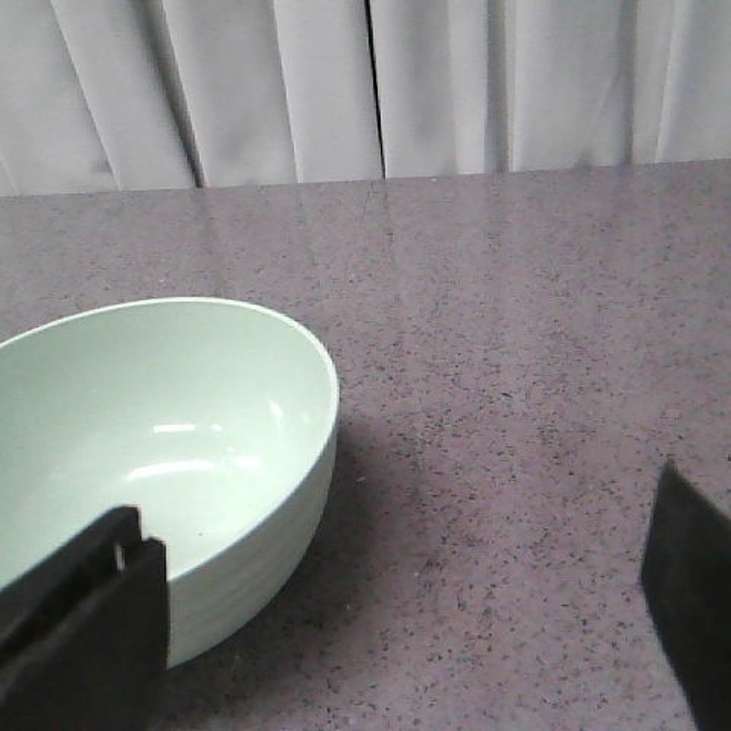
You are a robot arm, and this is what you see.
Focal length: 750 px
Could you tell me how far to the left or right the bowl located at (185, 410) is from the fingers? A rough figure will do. 12 cm left, approximately.
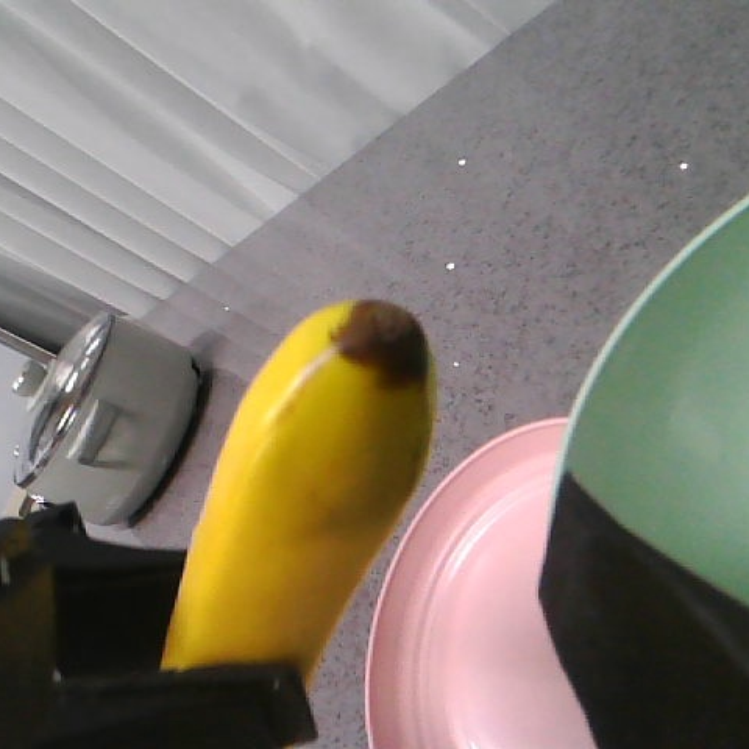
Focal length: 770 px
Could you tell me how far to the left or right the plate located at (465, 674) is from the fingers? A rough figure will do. 9 cm right, approximately.
